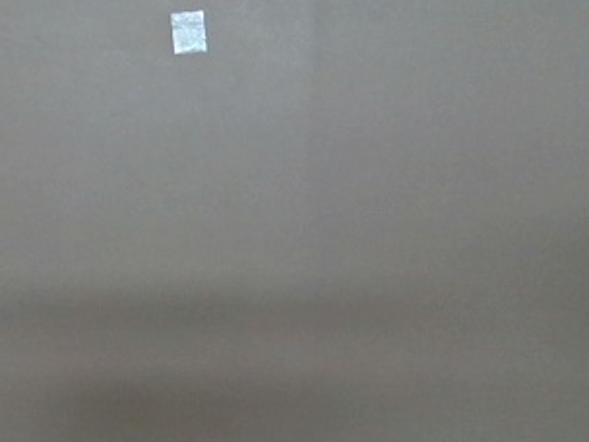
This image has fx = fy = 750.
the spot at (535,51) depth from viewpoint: 588 mm
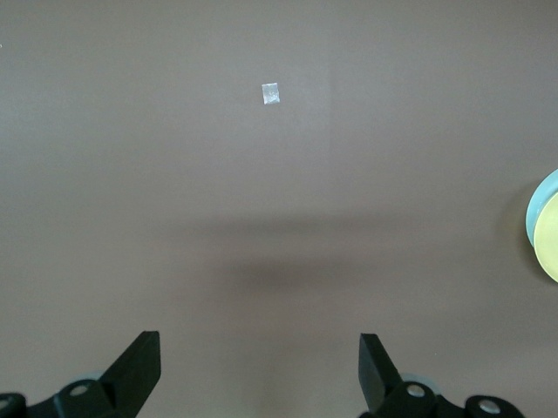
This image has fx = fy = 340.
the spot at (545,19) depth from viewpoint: 489 mm
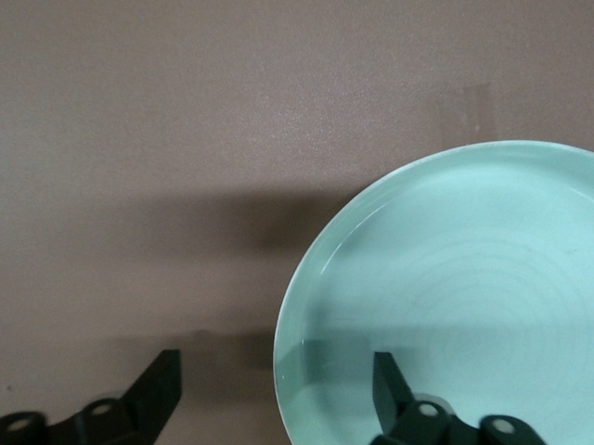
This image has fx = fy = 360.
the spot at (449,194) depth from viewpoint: 154 mm
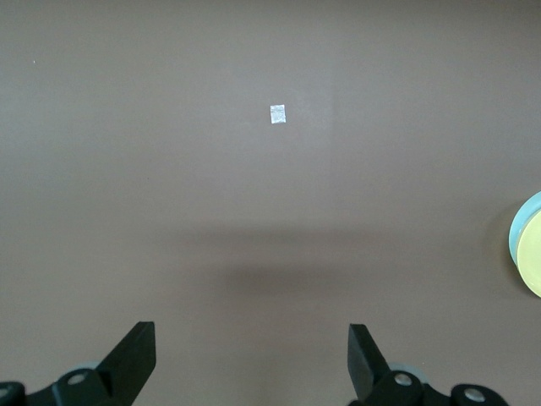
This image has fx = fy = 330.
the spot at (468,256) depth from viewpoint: 577 mm
